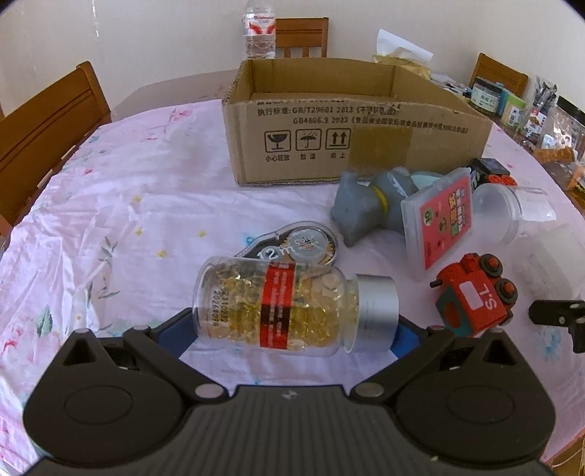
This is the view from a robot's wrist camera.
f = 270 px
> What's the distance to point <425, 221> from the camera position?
It's 154 mm away.
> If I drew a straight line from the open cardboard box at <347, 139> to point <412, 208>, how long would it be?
Around 89 mm.
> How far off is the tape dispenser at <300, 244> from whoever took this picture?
I'd say 177 mm.
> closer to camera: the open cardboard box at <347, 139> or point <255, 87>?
Looks like the open cardboard box at <347, 139>.
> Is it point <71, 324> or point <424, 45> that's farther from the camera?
That's point <424, 45>.
